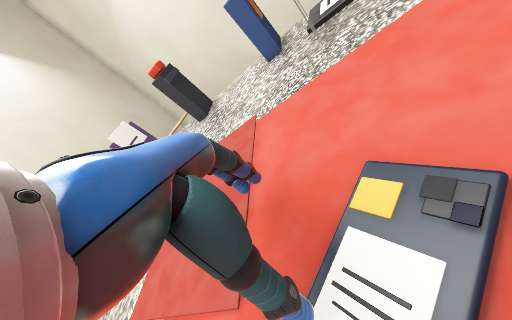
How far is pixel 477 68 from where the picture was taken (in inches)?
6.46

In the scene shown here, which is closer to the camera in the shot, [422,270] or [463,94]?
[422,270]

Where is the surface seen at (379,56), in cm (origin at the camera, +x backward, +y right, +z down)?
(-25.6, 15.2, -12.7)

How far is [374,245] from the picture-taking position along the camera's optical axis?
5.35 inches

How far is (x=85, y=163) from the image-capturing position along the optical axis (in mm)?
60

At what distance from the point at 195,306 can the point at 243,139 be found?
0.258 meters

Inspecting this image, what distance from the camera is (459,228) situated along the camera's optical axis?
0.372 feet

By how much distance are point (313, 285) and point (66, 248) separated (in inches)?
5.92

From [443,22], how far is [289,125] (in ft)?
0.639

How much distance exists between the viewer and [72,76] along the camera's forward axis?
143.1 cm

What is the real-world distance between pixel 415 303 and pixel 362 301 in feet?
0.087

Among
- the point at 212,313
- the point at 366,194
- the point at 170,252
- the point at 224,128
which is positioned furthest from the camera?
the point at 224,128

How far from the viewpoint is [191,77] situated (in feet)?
5.640

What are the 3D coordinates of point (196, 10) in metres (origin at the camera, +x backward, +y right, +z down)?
(-1.391, -0.398, -0.999)

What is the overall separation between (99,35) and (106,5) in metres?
0.233

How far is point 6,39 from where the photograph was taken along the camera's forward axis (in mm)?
1235

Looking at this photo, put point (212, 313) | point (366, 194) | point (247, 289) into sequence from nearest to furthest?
point (247, 289) → point (366, 194) → point (212, 313)

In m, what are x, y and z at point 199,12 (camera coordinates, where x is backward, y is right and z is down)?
(-1.398, -0.380, -0.991)

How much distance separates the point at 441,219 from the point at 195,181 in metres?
0.140

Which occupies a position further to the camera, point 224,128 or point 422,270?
point 224,128

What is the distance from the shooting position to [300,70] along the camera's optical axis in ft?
1.400

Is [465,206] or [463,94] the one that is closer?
[465,206]

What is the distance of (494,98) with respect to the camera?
144 mm
